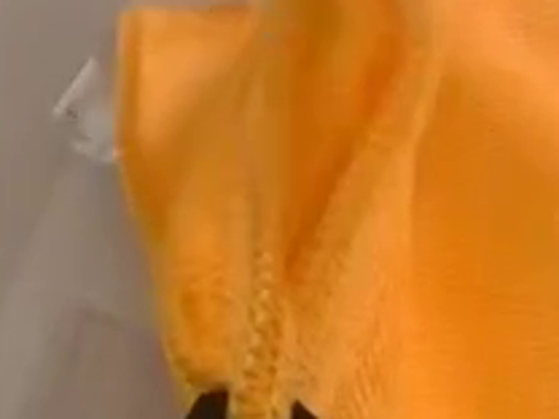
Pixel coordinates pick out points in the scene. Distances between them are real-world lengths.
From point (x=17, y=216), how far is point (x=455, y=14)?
Approximately 10.3 cm.
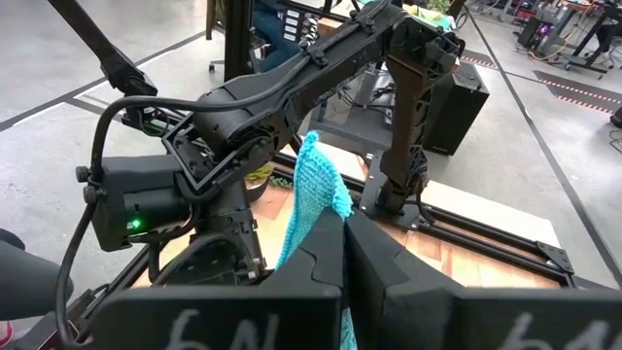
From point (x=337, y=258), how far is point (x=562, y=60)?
Approximately 626.5 cm.
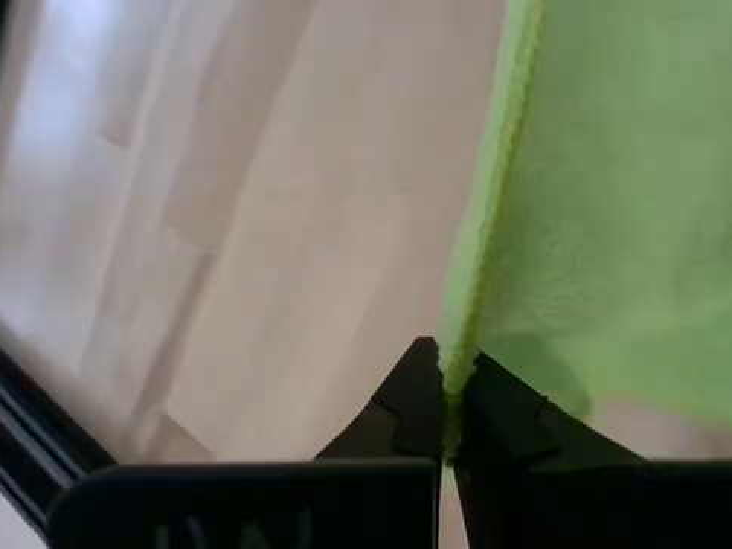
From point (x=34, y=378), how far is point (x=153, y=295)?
Approximately 14.8 cm.
